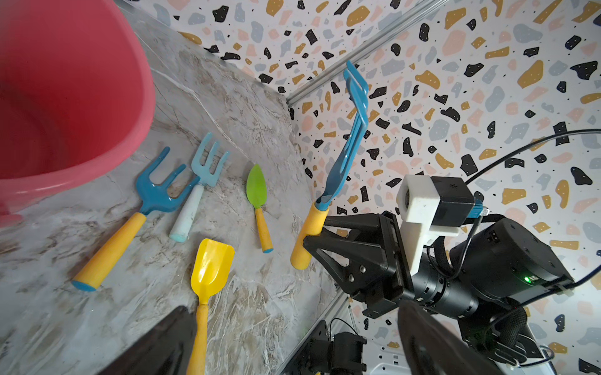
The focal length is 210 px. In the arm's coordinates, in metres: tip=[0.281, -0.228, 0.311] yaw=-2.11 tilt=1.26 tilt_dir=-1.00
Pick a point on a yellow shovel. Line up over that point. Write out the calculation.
Yellow shovel: at (211, 266)
Going straight down, the gripper lands at: (90, 326)
Error right in the picture ≈ 0.133 m
Error up in the picture ≈ 0.089 m
Picture right, in the arm's axes = (cos(yaw), sin(yaw)) = (cos(-2.11), sin(-2.11)) = (-0.513, -0.858)
Picture up, in the arm's axes = (-sin(yaw), cos(yaw)) = (0.858, -0.513)
Move = error right × picture right + error up × picture up = 0.133 × (-0.513, -0.858) + 0.089 × (0.858, -0.513) = (0.008, -0.160) m
New position = tip + move = (0.281, -0.228) + (0.008, -0.160) = (0.289, -0.388) m
Distance to move = √(0.008² + (-0.160)²) = 0.160 m
Lined up before the move (within 0.02 m)? 0.160 ≥ 0.02, so no
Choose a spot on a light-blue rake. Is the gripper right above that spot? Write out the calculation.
Light-blue rake: at (208, 162)
Going straight down, the gripper lands at: (90, 326)
Error right in the picture ≈ 0.080 m
Error up in the picture ≈ 0.274 m
Picture right, in the arm's axes = (cos(yaw), sin(yaw)) = (cos(-2.11), sin(-2.11)) = (-0.513, -0.858)
Picture up, in the arm's axes = (-sin(yaw), cos(yaw)) = (0.858, -0.513)
Move = error right × picture right + error up × picture up = 0.080 × (-0.513, -0.858) + 0.274 × (0.858, -0.513) = (0.194, -0.209) m
New position = tip + move = (0.281, -0.228) + (0.194, -0.209) = (0.475, -0.437) m
Distance to move = √(0.194² + (-0.209)²) = 0.285 m
Lined up (within 0.02 m)? 0.285 ≥ 0.02, so no
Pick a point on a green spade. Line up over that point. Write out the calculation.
Green spade: at (256, 187)
Going straight down, the gripper lands at: (90, 326)
Error right in the picture ≈ 0.209 m
Error up in the picture ≈ 0.285 m
Picture right, in the arm's axes = (cos(yaw), sin(yaw)) = (cos(-2.11), sin(-2.11)) = (-0.513, -0.858)
Picture up, in the arm's axes = (-sin(yaw), cos(yaw)) = (0.858, -0.513)
Move = error right × picture right + error up × picture up = 0.209 × (-0.513, -0.858) + 0.285 × (0.858, -0.513) = (0.137, -0.326) m
New position = tip + move = (0.281, -0.228) + (0.137, -0.326) = (0.418, -0.554) m
Distance to move = √(0.137² + (-0.326)²) = 0.354 m
Lined up before the move (within 0.02 m)? 0.354 ≥ 0.02, so no
